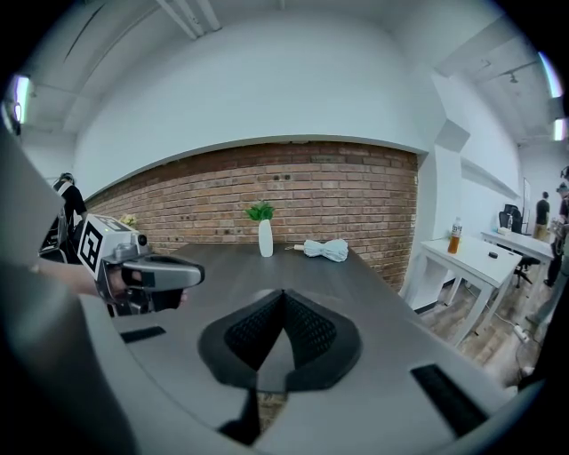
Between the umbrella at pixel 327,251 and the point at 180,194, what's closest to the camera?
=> the umbrella at pixel 327,251
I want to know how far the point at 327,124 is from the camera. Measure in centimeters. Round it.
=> 66 cm
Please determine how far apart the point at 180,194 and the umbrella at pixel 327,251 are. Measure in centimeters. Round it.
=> 114 cm
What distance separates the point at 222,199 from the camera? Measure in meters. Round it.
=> 0.90 m
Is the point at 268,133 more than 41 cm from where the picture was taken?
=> yes
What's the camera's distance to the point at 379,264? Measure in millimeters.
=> 965 mm
